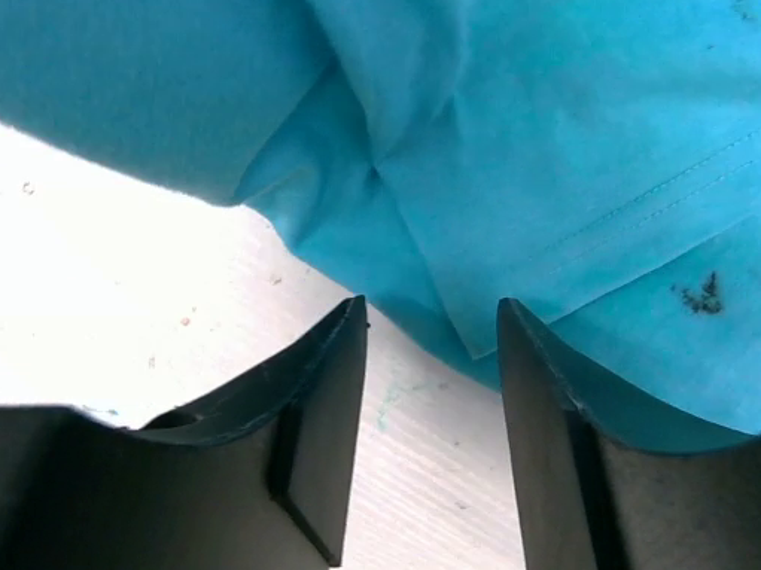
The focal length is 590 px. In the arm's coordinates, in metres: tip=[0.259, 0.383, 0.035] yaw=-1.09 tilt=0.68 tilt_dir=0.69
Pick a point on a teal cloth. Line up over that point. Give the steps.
Teal cloth: at (600, 98)
Going straight down, the gripper lands at: (439, 296)
Error right in the image ≈ 0.040 m
Error up in the image ≈ 0.053 m
Image right, in the arm's axes = (cos(yaw), sin(yaw)) = (cos(-1.09), sin(-1.09)) = (0.462, -0.887)
Image up, in the arm's axes = (-sin(yaw), cos(yaw)) = (0.887, 0.462)
Move = error right * image right + error up * image up = 0.040 * (0.462, -0.887) + 0.053 * (0.887, 0.462) = (0.065, -0.011) m
Goal = tip + move = (0.259, 0.383) + (0.065, -0.011) = (0.324, 0.372) m
Length of the move = sqrt(0.065^2 + (-0.011)^2) = 0.066 m
Lined up before the move (within 0.02 m)? 0.066 >= 0.02, so no
